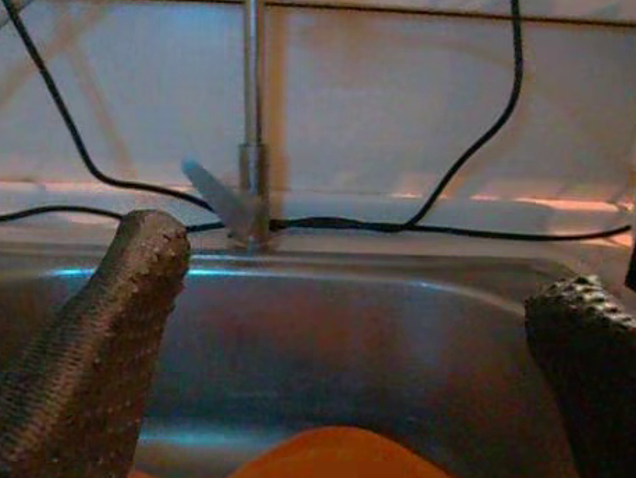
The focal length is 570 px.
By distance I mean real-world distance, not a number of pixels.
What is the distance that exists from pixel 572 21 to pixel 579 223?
0.575 feet

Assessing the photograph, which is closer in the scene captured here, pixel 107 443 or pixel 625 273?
pixel 107 443

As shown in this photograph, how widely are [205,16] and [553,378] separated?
434 mm

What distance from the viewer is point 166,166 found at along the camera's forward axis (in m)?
0.499

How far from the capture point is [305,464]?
15.71 inches

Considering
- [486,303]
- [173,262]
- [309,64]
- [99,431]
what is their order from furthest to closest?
[309,64] > [486,303] > [173,262] > [99,431]

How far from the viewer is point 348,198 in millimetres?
516

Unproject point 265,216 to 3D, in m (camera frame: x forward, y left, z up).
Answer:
(0.468, 0.044, 0.018)

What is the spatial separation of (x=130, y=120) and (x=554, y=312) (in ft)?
1.489

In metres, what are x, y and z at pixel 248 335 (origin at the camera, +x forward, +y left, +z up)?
(0.449, 0.056, -0.078)

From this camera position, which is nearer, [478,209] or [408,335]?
[408,335]

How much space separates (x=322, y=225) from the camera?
509 mm

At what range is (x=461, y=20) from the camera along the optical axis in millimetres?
468

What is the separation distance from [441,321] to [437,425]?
0.281 ft

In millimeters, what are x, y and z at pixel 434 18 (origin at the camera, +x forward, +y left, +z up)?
(467, -97, 182)

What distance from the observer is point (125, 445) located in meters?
0.072

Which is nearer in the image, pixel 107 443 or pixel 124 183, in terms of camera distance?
pixel 107 443

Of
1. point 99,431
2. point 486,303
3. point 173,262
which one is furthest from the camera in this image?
point 486,303

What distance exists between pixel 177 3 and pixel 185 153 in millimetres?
122

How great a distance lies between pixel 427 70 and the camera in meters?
0.483

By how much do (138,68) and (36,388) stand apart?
452mm

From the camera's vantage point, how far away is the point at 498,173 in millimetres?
517

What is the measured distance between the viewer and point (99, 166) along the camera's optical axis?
1.635 feet
